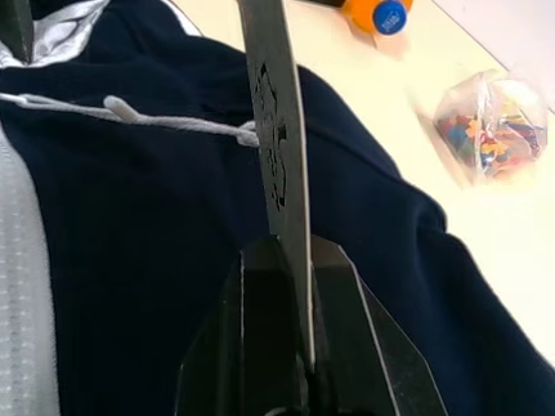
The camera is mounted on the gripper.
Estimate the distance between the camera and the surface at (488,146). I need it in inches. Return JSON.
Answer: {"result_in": 16.0}
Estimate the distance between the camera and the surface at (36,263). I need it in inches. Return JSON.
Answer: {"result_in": 5.1}
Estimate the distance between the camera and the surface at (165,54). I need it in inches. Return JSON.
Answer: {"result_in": 9.6}
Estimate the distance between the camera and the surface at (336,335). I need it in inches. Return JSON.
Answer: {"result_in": 2.6}
